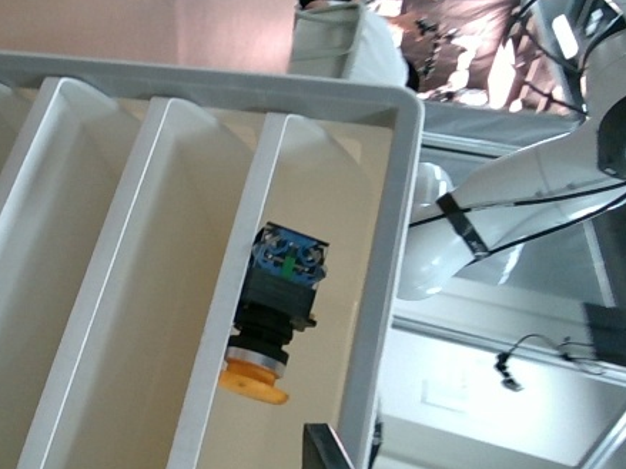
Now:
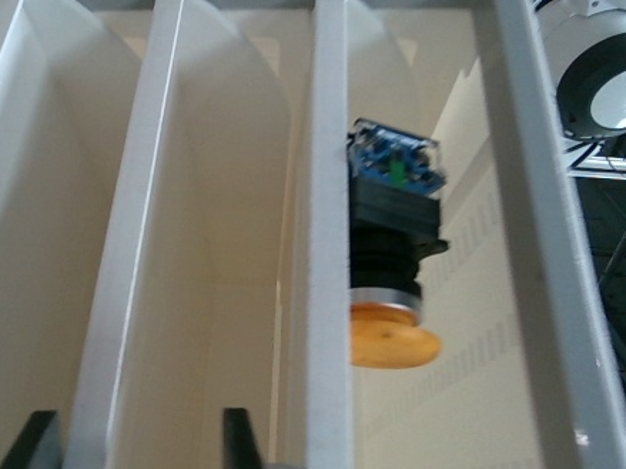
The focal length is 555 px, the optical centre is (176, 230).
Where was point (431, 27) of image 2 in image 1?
[364, 137]
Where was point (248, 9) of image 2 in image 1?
[222, 110]
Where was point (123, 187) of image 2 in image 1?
[99, 251]
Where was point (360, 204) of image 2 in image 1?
[250, 289]
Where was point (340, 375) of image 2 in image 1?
[202, 405]
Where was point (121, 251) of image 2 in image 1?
[90, 297]
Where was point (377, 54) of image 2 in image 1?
[320, 154]
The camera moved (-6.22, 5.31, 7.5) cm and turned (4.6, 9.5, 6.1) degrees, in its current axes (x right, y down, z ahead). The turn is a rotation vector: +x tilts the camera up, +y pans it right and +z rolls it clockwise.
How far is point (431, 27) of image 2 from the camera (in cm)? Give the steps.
Match in image 1: (364, 137)
Lens distortion: small
Corrected for the turn = (364, 137) rotated by (-4.6, -9.5, -6.1) degrees = (257, 171)
Parallax in x = 257 - 431 = -174 px
Pixels from centre = 257 - 176 = 81 px
Depth = (focal length * move right - pixels from centre * move ahead) / parallax = (555 * (-6.22) - 81 * 7.5) / (-174) = (-3452.1 - 607.5) / (-174) = -4059.6 / (-174) = 23.3 cm
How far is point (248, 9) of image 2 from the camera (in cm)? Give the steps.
Match in image 1: (222, 110)
Lens distortion: small
Corrected for the turn = (222, 110) rotated by (-4.6, -9.5, -6.1) degrees = (119, 157)
Parallax in y = 157 - 9 = 148 px
Pixels from centre = 157 - 230 = -73 px
Depth = (focal length * move down - pixels from centre * move ahead) / parallax = (555 * 5.31 - (-73) * 7.5) / 148 = (2947.05 - (-547.5)) / 148 = 3494.55 / 148 = 23.6 cm
